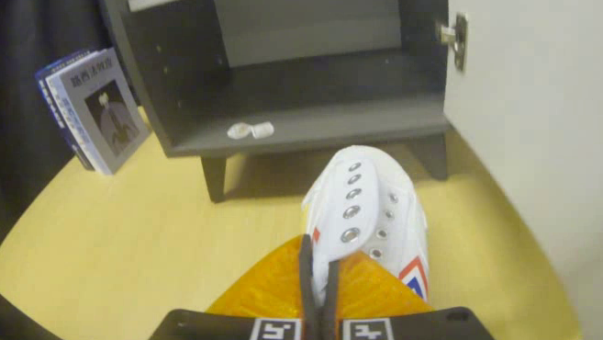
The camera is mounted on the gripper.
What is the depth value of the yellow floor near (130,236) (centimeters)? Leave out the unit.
40.9
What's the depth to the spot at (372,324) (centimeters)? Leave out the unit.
7.7
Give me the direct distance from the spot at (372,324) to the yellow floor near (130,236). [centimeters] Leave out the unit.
44.4
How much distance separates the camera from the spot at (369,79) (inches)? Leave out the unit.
16.3
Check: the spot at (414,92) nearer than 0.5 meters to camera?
yes
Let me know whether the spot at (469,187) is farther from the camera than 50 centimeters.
no
